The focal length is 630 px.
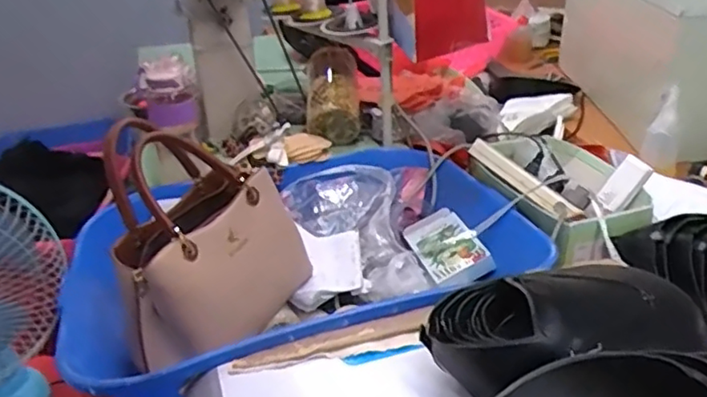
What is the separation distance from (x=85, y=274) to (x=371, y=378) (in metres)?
0.52

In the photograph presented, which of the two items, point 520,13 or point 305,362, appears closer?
point 305,362

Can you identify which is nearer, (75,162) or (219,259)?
(219,259)

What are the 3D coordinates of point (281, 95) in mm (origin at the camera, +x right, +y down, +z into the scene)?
(-154, -222, 1352)

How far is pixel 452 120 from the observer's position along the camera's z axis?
1.21m

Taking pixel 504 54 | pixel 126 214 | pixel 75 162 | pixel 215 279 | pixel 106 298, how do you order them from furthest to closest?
pixel 504 54 → pixel 75 162 → pixel 126 214 → pixel 106 298 → pixel 215 279

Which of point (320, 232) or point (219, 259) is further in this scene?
point (320, 232)

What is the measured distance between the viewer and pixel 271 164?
1062mm

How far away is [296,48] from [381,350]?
1097 mm

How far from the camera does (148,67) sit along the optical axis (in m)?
0.92

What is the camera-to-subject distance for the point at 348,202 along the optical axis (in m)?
1.06

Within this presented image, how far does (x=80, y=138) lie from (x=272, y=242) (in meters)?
1.33

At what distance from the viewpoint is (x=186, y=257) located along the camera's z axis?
2.434 feet

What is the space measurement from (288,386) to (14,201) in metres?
0.44

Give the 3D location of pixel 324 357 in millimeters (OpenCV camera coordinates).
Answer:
(-30, 164, 649)

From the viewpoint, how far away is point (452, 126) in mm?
1166

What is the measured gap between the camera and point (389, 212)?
101.5 centimetres

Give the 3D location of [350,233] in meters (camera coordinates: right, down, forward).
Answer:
(-0.004, 0.056, 1.000)

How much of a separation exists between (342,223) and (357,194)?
0.189ft

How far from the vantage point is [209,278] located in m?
0.77

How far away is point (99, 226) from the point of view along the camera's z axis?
0.97 m

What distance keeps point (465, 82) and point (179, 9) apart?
0.66 metres

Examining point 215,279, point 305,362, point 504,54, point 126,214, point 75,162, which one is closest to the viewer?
point 305,362
